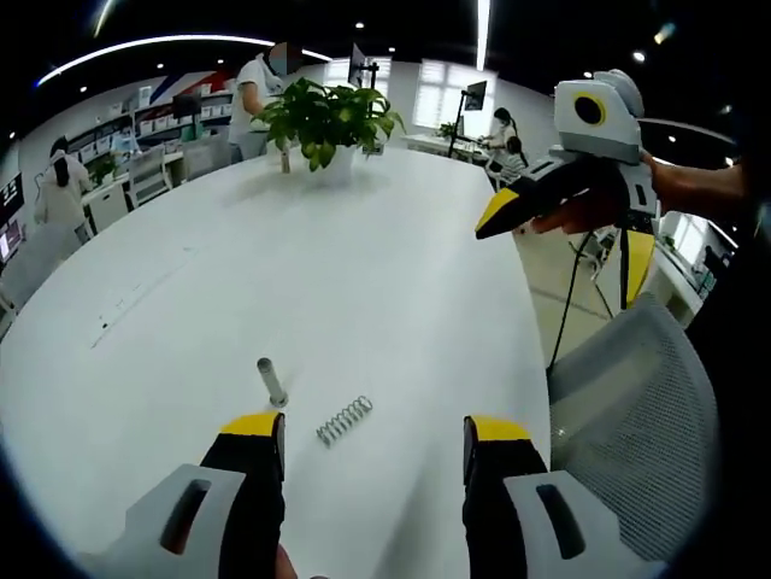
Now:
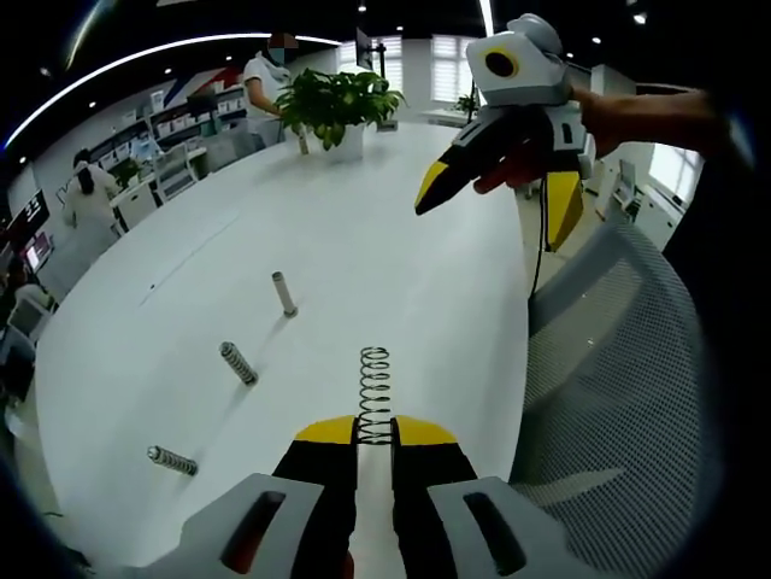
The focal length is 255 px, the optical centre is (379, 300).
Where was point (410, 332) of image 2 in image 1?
[433, 426]
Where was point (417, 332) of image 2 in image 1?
[441, 425]
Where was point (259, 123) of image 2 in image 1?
[241, 133]
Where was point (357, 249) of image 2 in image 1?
[355, 306]
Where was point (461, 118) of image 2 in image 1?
[442, 145]
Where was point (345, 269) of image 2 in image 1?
[344, 336]
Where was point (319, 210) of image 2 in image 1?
[305, 246]
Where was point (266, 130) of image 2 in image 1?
[246, 142]
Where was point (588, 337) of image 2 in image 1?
[607, 412]
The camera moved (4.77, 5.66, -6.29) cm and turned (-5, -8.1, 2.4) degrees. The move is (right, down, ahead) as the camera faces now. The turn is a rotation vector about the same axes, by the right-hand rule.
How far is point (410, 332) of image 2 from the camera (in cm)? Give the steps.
Match in image 1: (433, 426)
Lens distortion: too large to triangulate
Depth ≈ 26.3 cm
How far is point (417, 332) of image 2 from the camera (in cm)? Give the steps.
Match in image 1: (441, 425)
Lens distortion: too large to triangulate
Depth ≈ 26.3 cm
